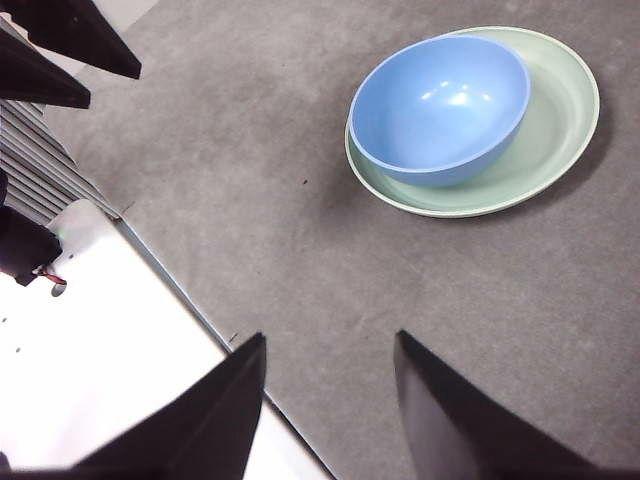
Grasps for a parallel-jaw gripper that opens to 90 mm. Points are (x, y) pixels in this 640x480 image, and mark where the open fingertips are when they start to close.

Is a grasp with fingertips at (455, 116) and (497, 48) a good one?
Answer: Yes

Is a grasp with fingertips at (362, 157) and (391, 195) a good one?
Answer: No

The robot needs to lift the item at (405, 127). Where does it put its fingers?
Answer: [[330, 154], [428, 137]]

